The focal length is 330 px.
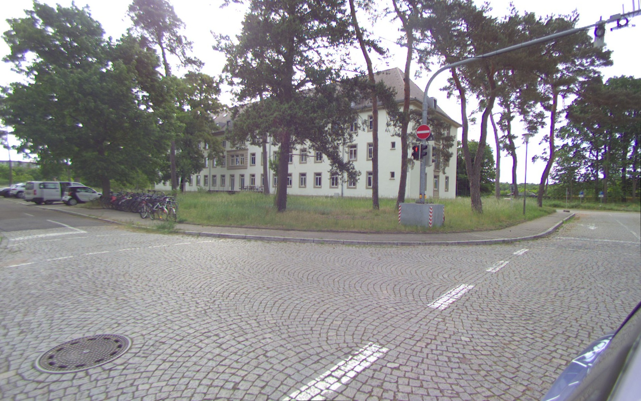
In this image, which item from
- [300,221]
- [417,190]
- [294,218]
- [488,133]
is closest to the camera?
[300,221]

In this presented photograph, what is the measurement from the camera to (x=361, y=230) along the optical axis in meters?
12.3

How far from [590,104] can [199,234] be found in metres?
39.9

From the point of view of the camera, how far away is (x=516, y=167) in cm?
4245

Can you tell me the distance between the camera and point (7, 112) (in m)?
18.7

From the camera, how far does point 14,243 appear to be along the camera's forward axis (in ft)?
29.8

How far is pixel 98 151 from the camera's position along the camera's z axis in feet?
75.4

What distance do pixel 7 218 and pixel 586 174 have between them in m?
98.7

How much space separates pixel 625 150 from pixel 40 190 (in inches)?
3898

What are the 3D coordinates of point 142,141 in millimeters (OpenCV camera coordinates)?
(-12583, -3826, 23987)

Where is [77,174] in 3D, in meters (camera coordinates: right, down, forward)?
(-15.73, -1.39, 21.87)

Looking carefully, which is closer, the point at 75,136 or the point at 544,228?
the point at 544,228

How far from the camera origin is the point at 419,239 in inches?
431

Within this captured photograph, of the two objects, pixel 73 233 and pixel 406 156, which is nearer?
pixel 73 233

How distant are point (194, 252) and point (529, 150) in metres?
22.3

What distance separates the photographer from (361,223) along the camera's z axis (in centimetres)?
1319

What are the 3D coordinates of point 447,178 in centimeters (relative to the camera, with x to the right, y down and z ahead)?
(1923, -256, 4840)

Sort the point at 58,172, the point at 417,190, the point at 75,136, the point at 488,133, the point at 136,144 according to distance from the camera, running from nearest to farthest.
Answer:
the point at 488,133 → the point at 75,136 → the point at 136,144 → the point at 417,190 → the point at 58,172

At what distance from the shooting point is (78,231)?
37.0 feet

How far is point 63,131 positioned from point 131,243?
16073mm

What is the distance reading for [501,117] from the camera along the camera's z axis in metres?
30.3

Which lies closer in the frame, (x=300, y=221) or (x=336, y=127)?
(x=300, y=221)

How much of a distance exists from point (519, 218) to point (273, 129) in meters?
15.7
